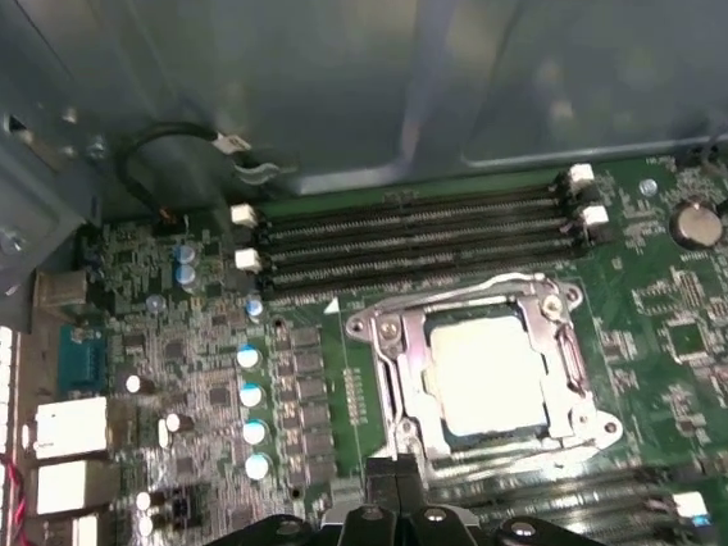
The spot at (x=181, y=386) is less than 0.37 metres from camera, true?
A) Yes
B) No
A
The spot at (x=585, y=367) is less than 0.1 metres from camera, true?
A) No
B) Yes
A
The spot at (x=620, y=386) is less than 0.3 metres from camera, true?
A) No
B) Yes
B
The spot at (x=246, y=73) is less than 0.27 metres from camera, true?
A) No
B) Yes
B
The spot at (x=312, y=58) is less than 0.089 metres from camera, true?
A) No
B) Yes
A
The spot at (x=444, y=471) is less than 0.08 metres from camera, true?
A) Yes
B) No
B
